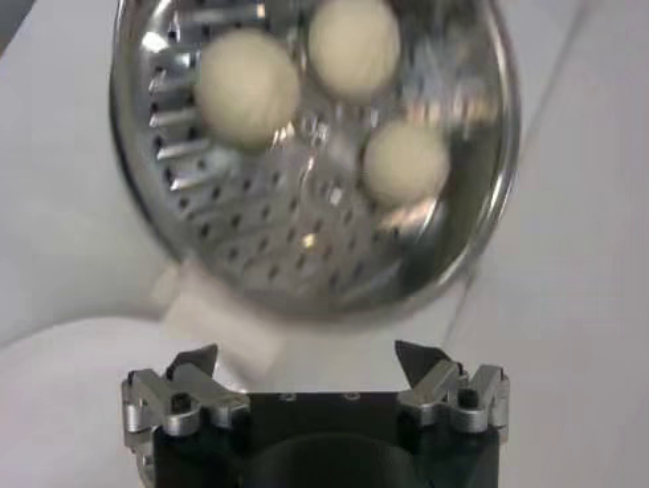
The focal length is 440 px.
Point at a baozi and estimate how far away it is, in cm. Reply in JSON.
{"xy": [247, 86], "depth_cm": 27.5}
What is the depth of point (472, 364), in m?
0.603
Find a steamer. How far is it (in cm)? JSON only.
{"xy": [286, 228], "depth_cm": 34.5}
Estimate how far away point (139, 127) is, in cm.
29.2
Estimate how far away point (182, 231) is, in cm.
28.3
